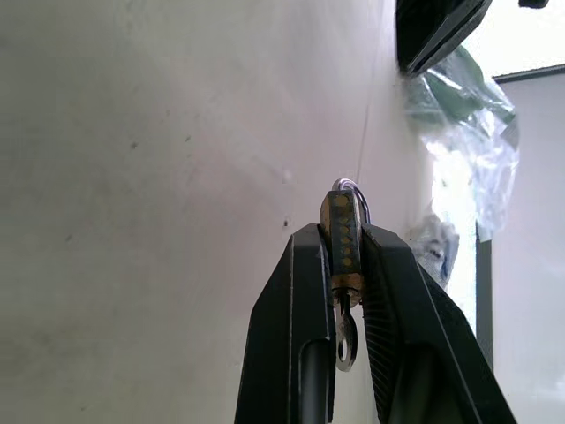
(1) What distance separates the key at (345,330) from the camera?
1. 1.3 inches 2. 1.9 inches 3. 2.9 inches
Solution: 3. 2.9 inches
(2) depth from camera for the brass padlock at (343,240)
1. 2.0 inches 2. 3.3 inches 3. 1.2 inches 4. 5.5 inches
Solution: 2. 3.3 inches
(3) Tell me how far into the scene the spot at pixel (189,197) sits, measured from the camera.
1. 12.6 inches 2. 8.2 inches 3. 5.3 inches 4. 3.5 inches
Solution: 3. 5.3 inches
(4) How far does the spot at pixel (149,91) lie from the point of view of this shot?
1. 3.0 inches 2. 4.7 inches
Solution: 2. 4.7 inches
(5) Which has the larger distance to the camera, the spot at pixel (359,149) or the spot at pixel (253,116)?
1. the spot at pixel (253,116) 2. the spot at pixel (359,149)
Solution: 2. the spot at pixel (359,149)
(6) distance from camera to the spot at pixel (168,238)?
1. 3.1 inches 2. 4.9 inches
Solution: 2. 4.9 inches
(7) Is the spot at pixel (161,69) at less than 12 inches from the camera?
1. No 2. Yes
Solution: 2. Yes
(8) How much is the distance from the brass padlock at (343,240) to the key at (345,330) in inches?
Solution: 0.8 inches
